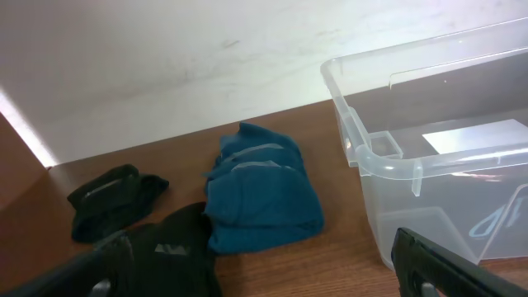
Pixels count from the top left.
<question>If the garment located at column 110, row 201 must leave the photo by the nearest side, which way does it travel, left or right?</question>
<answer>Left</answer>
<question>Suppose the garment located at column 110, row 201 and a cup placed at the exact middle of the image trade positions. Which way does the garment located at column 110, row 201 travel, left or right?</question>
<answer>Right</answer>
